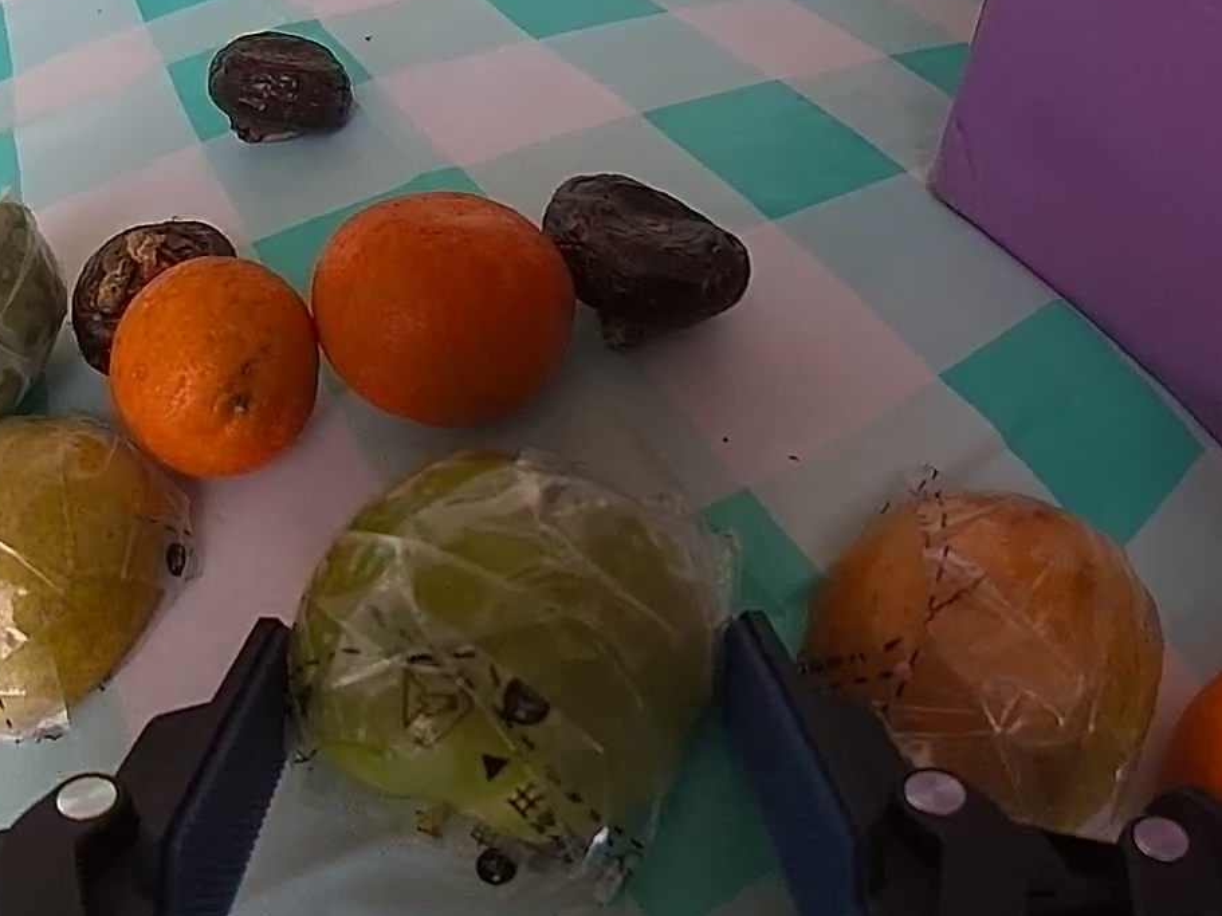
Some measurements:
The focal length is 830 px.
> If the camera faces along -z, as in OpenGL, which would have the smaller z coordinate, the dark fruit at column 648, row 259 or the plastic-wrapped yellow-green fruit at column 506, row 635?
the dark fruit
> Turn the image a quarter turn counterclockwise. Which of the dark fruit at column 648, row 259 or the plastic-wrapped yellow-green fruit at column 506, row 635 would then be further right?
the plastic-wrapped yellow-green fruit
